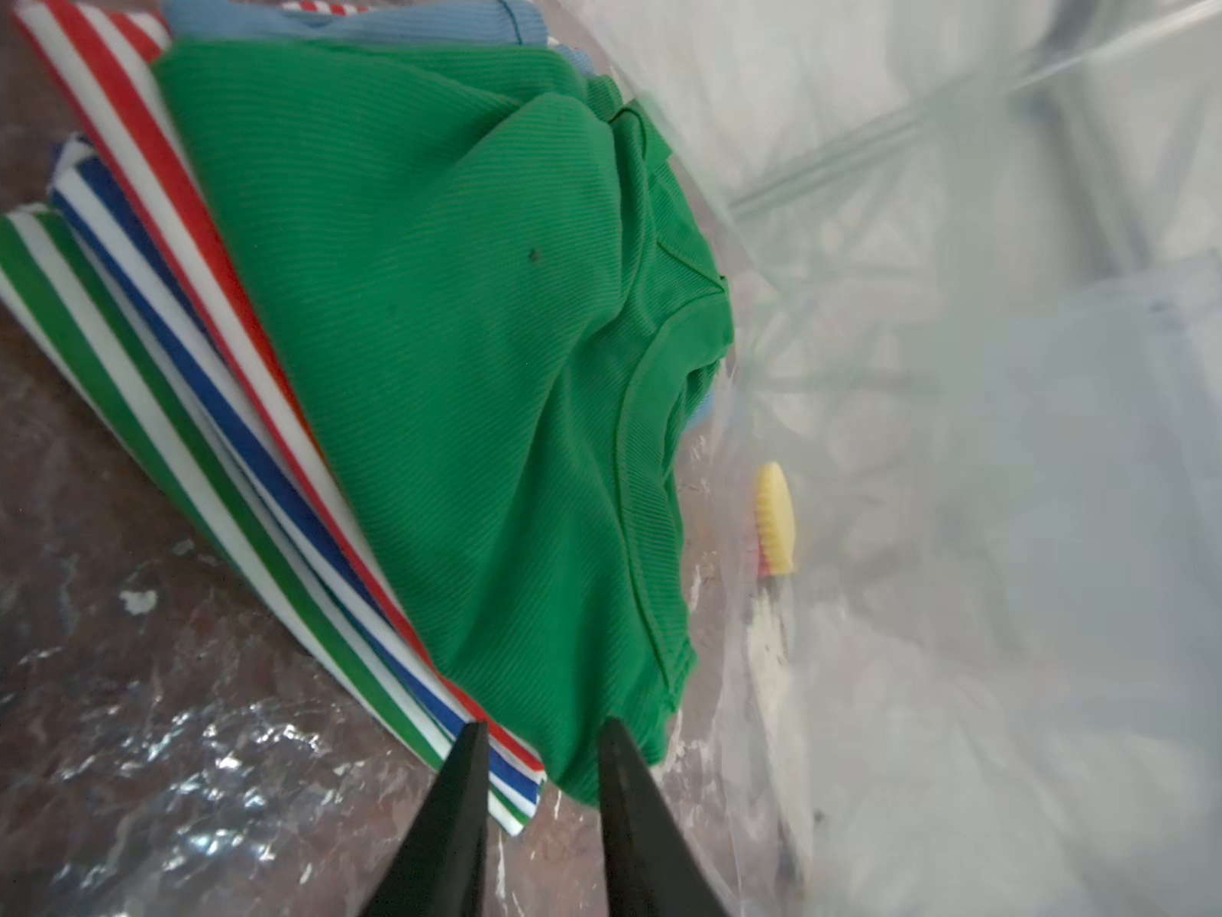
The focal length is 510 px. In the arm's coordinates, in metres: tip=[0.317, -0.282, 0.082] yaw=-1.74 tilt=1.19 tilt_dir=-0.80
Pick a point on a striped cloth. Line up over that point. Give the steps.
Striped cloth: at (98, 49)
Going straight down, the gripper lands at: (314, 728)
Error right in the picture ≈ -0.084 m
Error up in the picture ≈ 0.103 m
Picture right, in the arm's axes = (cos(yaw), sin(yaw)) = (cos(-1.74), sin(-1.74)) = (-0.168, -0.986)
Picture up, in the arm's axes = (-sin(yaw), cos(yaw)) = (0.986, -0.168)
Move = error right * picture right + error up * picture up = -0.084 * (-0.168, -0.986) + 0.103 * (0.986, -0.168) = (0.116, 0.066) m
Goal = tip + move = (0.317, -0.282) + (0.116, 0.066) = (0.433, -0.216) m
Length of the move = sqrt(0.116^2 + 0.066^2) = 0.133 m
Lined up to begin with (within 0.02 m)? 0.133 >= 0.02, so no
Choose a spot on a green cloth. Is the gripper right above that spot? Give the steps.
Green cloth: at (480, 278)
Going straight down, the gripper lands at: (314, 728)
Error right in the picture ≈ -0.010 m (measured in the arm's xy plane; from this camera angle, the point appears right of the landing spot)
Error up in the picture ≈ 0.100 m
Picture right, in the arm's axes = (cos(yaw), sin(yaw)) = (cos(-1.74), sin(-1.74)) = (-0.168, -0.986)
Picture up, in the arm's axes = (-sin(yaw), cos(yaw)) = (0.986, -0.168)
Move = error right * picture right + error up * picture up = -0.010 * (-0.168, -0.986) + 0.100 * (0.986, -0.168) = (0.100, -0.007) m
Goal = tip + move = (0.317, -0.282) + (0.100, -0.007) = (0.417, -0.289) m
Length of the move = sqrt(0.100^2 + (-0.007)^2) = 0.100 m
Lined up (within 0.02 m)? 0.100 >= 0.02, so no
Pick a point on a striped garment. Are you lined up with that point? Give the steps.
Striped garment: at (88, 199)
Going straight down, the gripper lands at: (314, 728)
Error right in the picture ≈ -0.076 m
Error up in the picture ≈ 0.088 m
Picture right, in the arm's axes = (cos(yaw), sin(yaw)) = (cos(-1.74), sin(-1.74)) = (-0.168, -0.986)
Picture up, in the arm's axes = (-sin(yaw), cos(yaw)) = (0.986, -0.168)
Move = error right * picture right + error up * picture up = -0.076 * (-0.168, -0.986) + 0.088 * (0.986, -0.168) = (0.100, 0.060) m
Goal = tip + move = (0.317, -0.282) + (0.100, 0.060) = (0.417, -0.222) m
Length of the move = sqrt(0.100^2 + 0.060^2) = 0.117 m
Lined up (within 0.02 m)? 0.117 >= 0.02, so no
